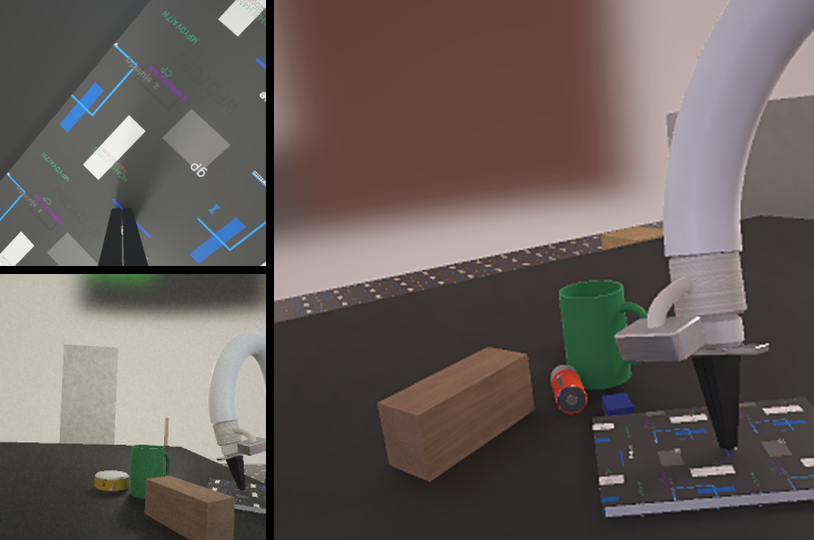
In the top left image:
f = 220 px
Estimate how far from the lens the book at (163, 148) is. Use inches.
approx. 4.0 in
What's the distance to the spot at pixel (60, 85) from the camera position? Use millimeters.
approx. 118 mm
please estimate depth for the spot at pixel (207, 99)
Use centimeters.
approx. 9.7 cm
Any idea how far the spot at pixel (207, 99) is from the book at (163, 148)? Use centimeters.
approx. 2.9 cm
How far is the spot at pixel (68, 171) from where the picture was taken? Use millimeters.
approx. 110 mm
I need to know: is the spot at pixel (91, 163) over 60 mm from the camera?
yep
